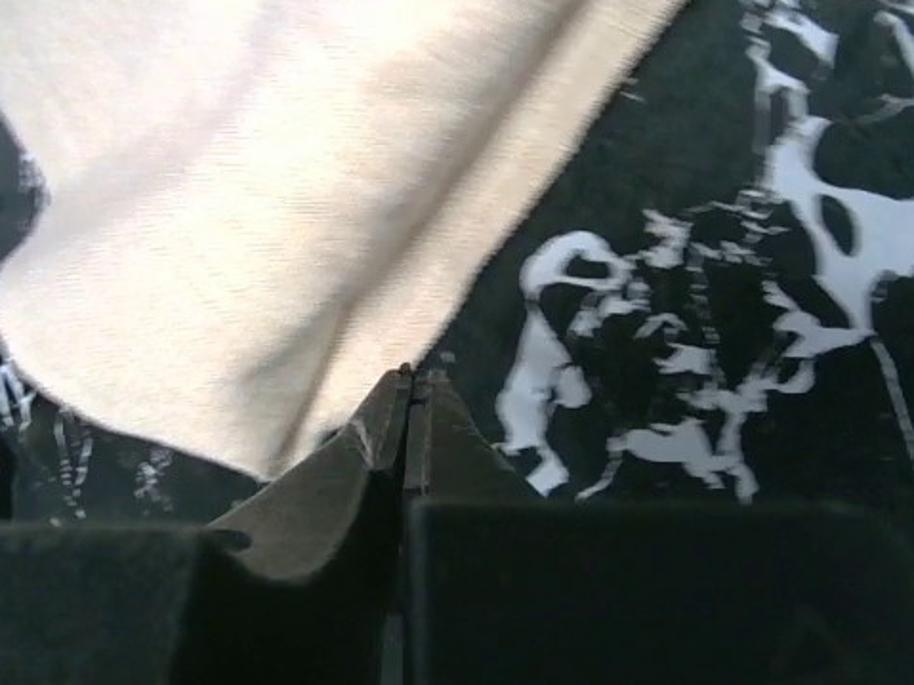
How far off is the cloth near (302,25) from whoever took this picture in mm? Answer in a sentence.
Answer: The cloth sits about 148 mm away.
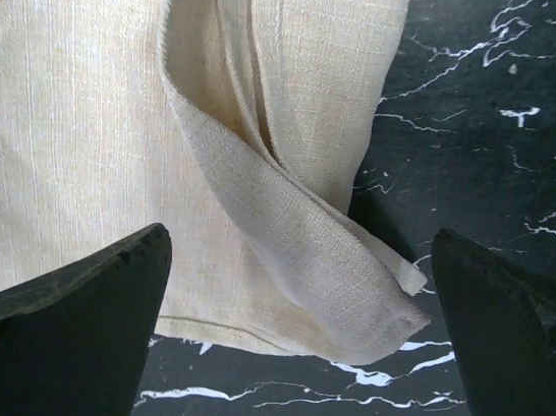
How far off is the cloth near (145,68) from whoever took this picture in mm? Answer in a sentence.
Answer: The cloth sits about 165 mm away.
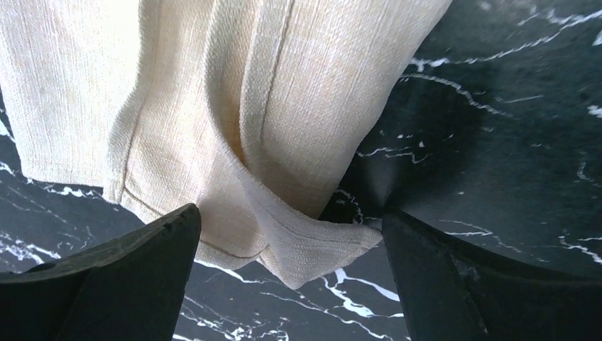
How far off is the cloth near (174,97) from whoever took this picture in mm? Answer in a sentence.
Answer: The cloth sits about 132 mm away.
